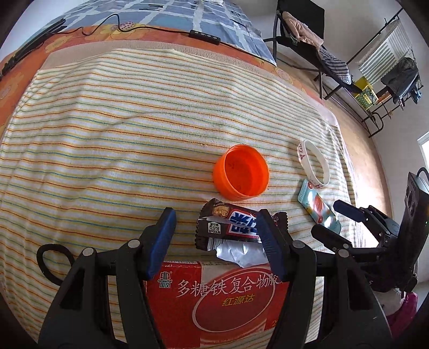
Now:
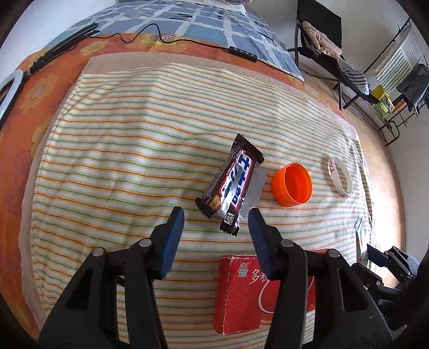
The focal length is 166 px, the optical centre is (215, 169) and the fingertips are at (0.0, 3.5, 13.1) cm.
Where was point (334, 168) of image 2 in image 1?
[305, 154]
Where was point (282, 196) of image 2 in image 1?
[224, 187]
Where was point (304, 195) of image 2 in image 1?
[258, 186]
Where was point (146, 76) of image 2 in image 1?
[89, 64]
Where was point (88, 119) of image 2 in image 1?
[34, 114]
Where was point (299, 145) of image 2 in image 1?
[257, 126]
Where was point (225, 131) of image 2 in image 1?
[159, 113]
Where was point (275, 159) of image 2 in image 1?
[221, 142]
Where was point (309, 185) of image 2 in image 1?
[265, 173]
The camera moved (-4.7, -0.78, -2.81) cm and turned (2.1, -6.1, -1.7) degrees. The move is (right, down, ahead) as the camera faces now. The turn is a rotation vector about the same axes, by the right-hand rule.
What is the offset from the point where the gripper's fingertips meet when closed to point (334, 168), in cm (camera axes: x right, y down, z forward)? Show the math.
In image 1: (305, 154)
Lens distortion: too large to triangulate
Estimated depth ≈ 20.9 cm
Right of the camera ≈ 18.6 cm
Down from the camera ≈ 0.0 cm
Offset = (right, down, depth) - fingertips = (18.6, 0.0, 20.9) - (0.0, 3.5, 13.1) = (18.6, -3.5, 7.8) cm
Between the fingers? no
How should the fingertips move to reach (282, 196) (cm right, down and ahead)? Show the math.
In image 1: (224, 187)
Lens distortion: too large to triangulate
Estimated depth ≈ 15.6 cm
Right of the camera ≈ 6.8 cm
Down from the camera ≈ 2.8 cm
Offset = (right, down, depth) - fingertips = (6.8, 2.8, 15.6) - (0.0, 3.5, 13.1) = (6.8, -0.7, 2.5) cm
Between the fingers? no
